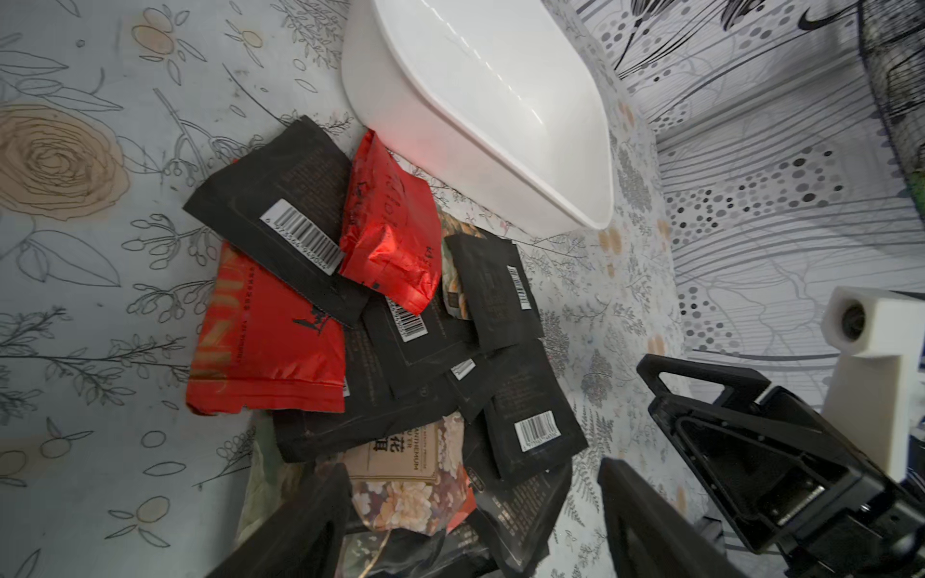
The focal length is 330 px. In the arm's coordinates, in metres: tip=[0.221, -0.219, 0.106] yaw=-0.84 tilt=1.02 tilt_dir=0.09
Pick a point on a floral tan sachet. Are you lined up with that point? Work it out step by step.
Floral tan sachet: pixel (400, 480)
Going straight down, the gripper lands at: (357, 447)
Error right in the image ≈ 0.020 m
Error up in the image ≈ -0.015 m
Image right, in the arm's axes = (cos(yaw), sin(yaw)) = (cos(-0.84), sin(-0.84)) = (0.667, -0.745)
Image up, in the arm's axes = (-sin(yaw), cos(yaw)) = (0.745, 0.667)
Move = error right · image right + error up · image up = 0.020 · (0.667, -0.745) + (-0.015) · (0.745, 0.667) = (0.002, -0.025) m
Target = tip + move = (0.221, -0.219) + (0.002, -0.025) = (0.223, -0.244) m
Length of the move = √(0.002² + (-0.025)²) = 0.025 m
Lined up (within 0.02 m)? 0.025 ≥ 0.02, so no
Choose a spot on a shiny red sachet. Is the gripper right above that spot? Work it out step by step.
Shiny red sachet: pixel (390, 235)
Going straight down, the gripper lands at: (357, 447)
Error right in the image ≈ 0.002 m
Error up in the image ≈ 0.091 m
Image right, in the arm's axes = (cos(yaw), sin(yaw)) = (cos(-0.84), sin(-0.84)) = (0.667, -0.745)
Image up, in the arm's axes = (-sin(yaw), cos(yaw)) = (0.745, 0.667)
Move = error right · image right + error up · image up = 0.002 · (0.667, -0.745) + 0.091 · (0.745, 0.667) = (0.069, 0.059) m
Target = tip + move = (0.221, -0.219) + (0.069, 0.059) = (0.290, -0.160) m
Length of the move = √(0.069² + 0.059²) = 0.091 m
Lined up (within 0.02 m)? 0.091 ≥ 0.02, so no
